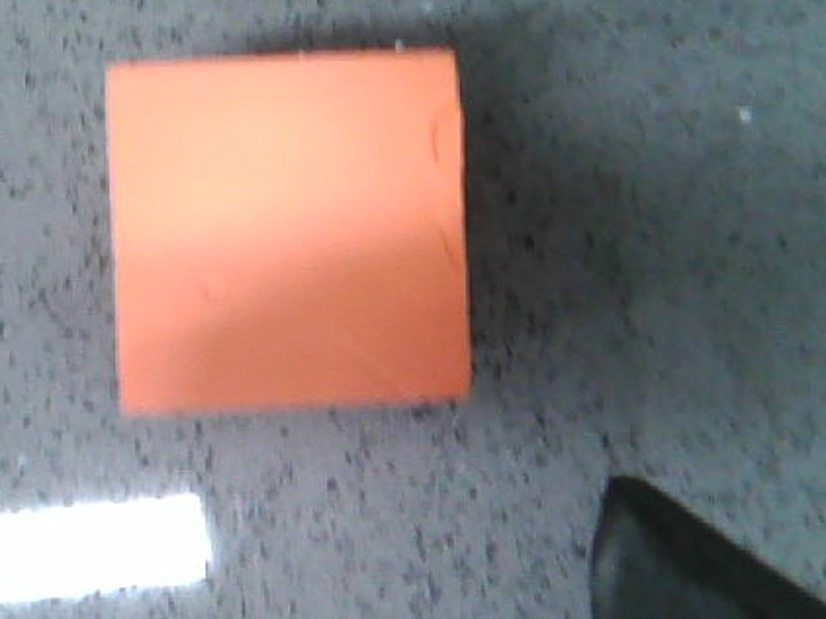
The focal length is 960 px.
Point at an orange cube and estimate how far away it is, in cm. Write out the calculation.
Location: (292, 275)
Edge pixels: (282, 56), (297, 406)
Size in pixels = sqrt((297 - 282)**2 + (406 - 56)**2) = 350 px
True size ~ 6.0 cm
Distance = focal length * true size / size in pixels = 960 * 6.0 / 350 = 16.5 cm
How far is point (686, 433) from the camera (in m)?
0.23
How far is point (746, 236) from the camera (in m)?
0.23
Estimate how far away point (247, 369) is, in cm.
16.3
